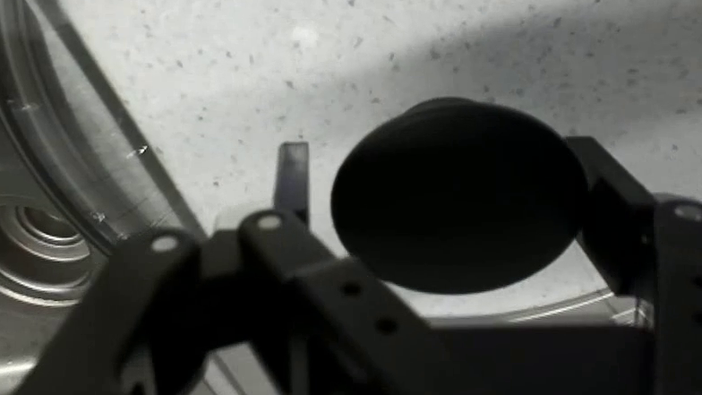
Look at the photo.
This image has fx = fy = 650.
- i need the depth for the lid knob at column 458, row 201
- 15.1 centimeters
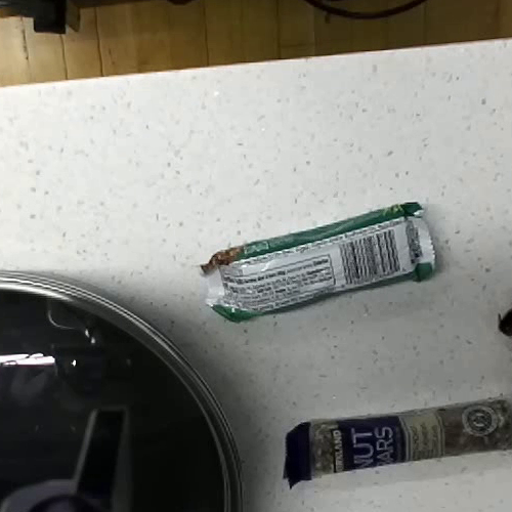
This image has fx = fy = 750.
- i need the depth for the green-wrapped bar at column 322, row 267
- 42.3 centimeters
